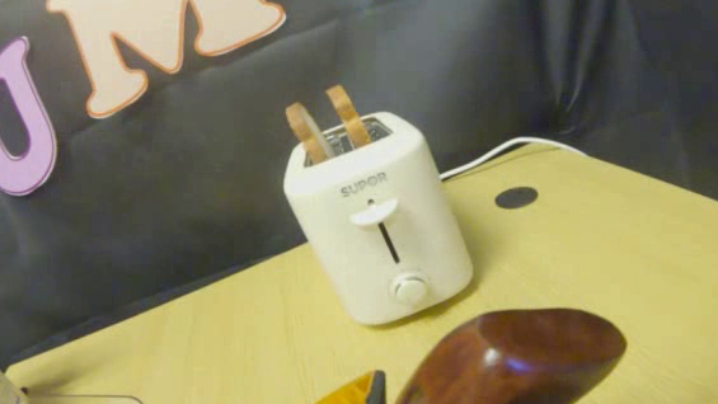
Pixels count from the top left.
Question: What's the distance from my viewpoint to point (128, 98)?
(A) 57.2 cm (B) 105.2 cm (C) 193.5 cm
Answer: A

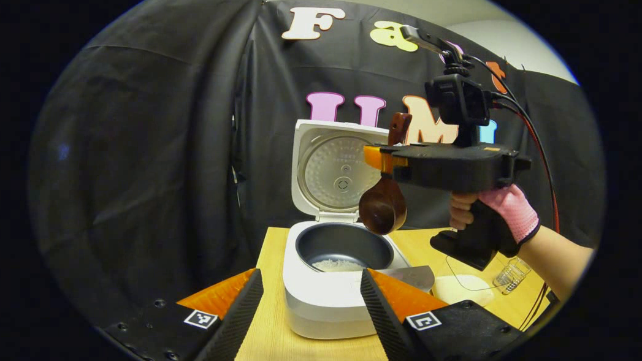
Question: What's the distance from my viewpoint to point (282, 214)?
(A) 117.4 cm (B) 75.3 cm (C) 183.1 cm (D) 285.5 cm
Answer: B

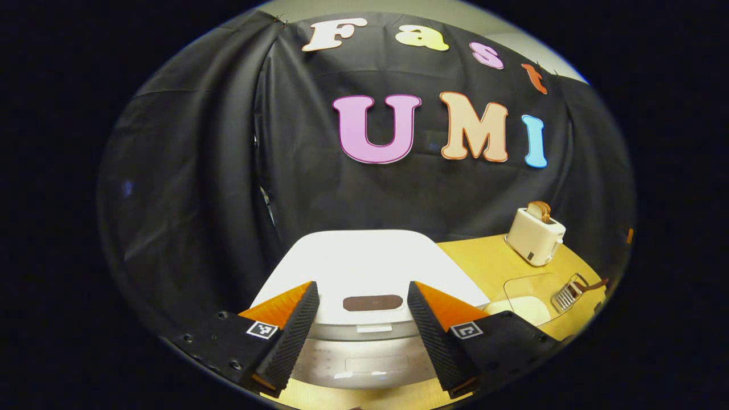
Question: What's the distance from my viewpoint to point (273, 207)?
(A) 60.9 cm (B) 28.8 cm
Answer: A

